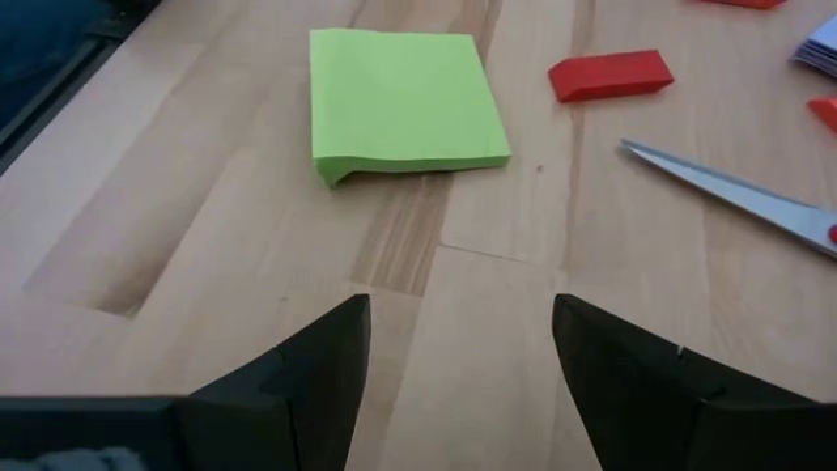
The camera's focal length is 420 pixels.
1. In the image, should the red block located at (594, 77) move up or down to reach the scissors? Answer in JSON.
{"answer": "down"}
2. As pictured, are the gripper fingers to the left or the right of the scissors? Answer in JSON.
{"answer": "left"}
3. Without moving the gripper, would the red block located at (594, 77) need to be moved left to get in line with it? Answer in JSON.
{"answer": true}
